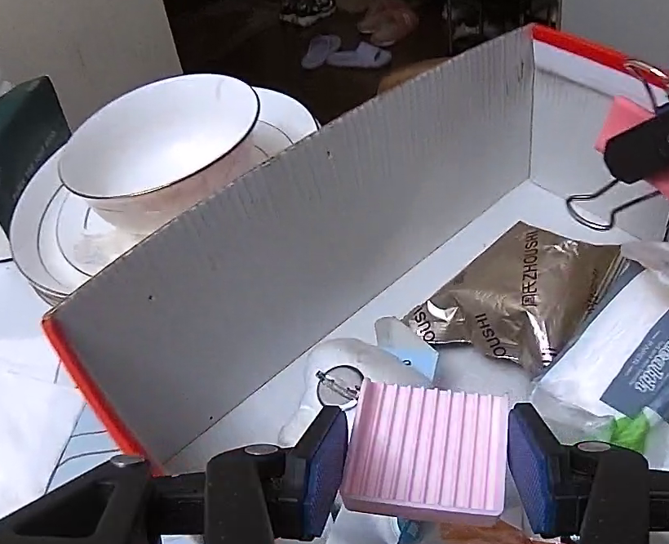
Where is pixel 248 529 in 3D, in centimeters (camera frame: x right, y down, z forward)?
(-1.2, 3.4, 7.6)

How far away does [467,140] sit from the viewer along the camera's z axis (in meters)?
0.314

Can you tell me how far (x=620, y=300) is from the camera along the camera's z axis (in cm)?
20.4

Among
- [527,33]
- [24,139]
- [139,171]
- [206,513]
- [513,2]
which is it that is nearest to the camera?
[206,513]

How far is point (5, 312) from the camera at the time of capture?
37.0cm

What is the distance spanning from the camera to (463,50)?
6.762ft

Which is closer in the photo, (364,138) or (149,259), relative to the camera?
(149,259)

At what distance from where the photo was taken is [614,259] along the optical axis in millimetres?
255

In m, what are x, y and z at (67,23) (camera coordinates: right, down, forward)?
(-0.541, -0.480, 1.054)

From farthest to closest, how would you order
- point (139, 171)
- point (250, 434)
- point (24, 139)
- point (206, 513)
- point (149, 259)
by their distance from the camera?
point (24, 139), point (139, 171), point (250, 434), point (149, 259), point (206, 513)

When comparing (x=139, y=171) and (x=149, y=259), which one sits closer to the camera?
(x=149, y=259)

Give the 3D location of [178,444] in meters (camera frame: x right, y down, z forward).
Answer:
(-0.074, 0.079, 0.271)

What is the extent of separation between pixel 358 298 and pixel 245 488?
0.227m

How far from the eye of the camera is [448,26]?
6.939ft

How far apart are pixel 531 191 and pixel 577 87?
0.082 m

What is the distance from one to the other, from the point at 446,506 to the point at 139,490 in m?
0.077

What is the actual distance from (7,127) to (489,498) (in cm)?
42.2

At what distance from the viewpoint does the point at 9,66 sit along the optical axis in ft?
3.321

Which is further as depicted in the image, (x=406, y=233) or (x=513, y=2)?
(x=513, y=2)

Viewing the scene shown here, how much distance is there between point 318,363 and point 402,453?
88 millimetres

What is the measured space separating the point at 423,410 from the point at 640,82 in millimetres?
212

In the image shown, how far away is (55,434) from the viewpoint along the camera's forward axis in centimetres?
29.5

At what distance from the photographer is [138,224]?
301 mm
